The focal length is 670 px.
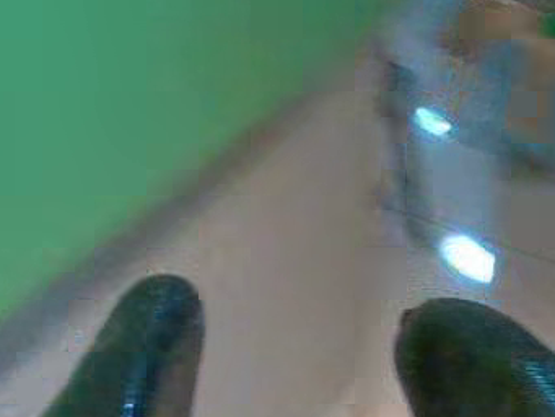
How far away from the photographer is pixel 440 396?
0.090m

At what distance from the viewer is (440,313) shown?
0.095 metres

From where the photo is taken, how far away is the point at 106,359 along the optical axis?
75 mm

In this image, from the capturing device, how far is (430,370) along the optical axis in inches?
3.68

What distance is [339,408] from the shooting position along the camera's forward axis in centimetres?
89.0

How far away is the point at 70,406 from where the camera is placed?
2.64 inches

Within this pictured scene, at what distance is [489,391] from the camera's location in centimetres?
7.6
